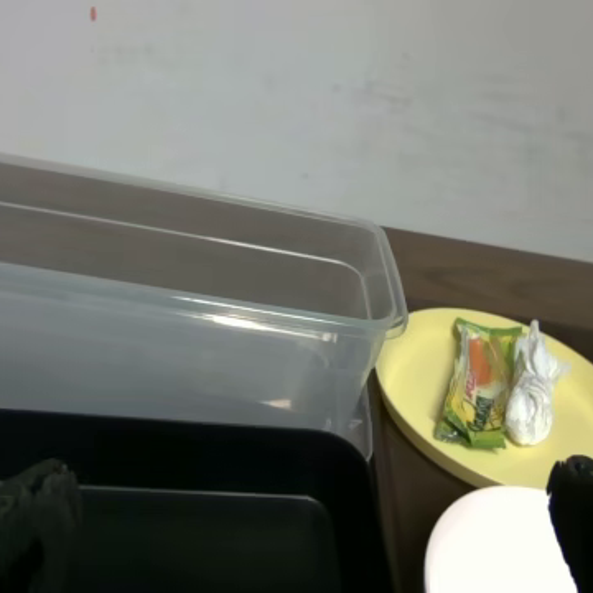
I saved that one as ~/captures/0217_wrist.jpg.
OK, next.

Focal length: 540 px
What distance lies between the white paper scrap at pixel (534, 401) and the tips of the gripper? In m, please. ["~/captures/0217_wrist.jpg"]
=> 0.298 meters.
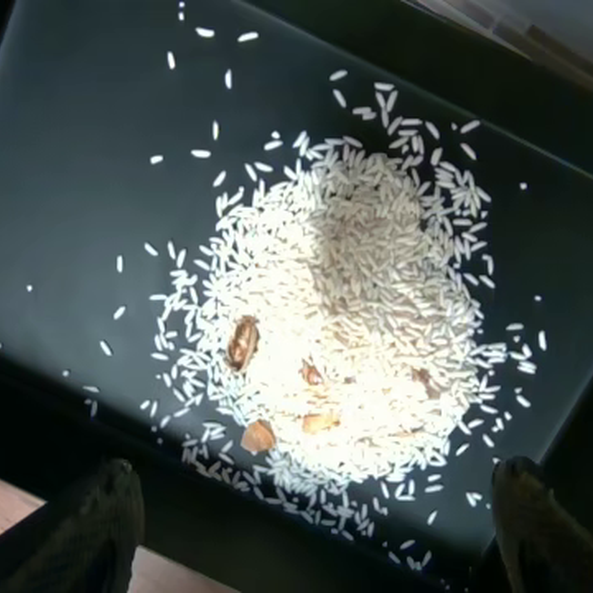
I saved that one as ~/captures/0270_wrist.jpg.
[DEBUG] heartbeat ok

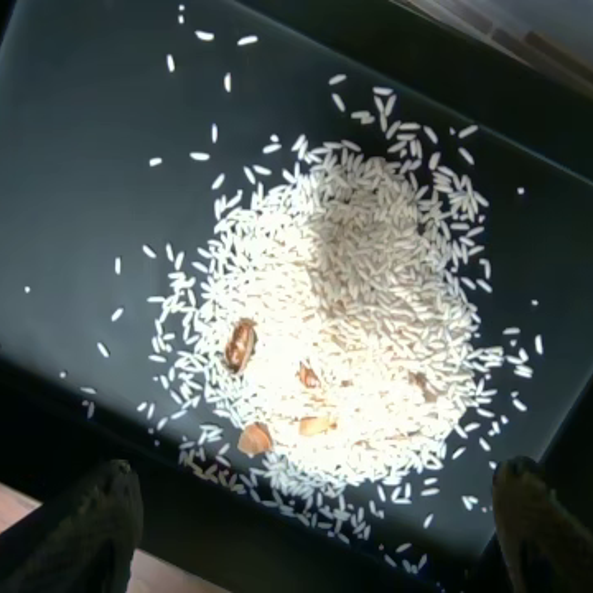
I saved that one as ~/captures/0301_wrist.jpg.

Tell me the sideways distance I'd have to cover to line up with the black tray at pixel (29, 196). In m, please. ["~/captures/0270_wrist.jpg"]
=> 0.106 meters left.
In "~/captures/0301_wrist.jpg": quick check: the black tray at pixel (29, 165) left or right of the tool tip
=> Left.
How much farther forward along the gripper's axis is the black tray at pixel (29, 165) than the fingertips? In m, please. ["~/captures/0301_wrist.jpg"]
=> 0.129 meters.
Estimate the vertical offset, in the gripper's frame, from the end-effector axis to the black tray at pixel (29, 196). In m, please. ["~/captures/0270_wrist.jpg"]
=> 0.018 meters up.
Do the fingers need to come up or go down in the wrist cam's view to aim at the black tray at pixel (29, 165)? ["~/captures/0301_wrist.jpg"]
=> Up.
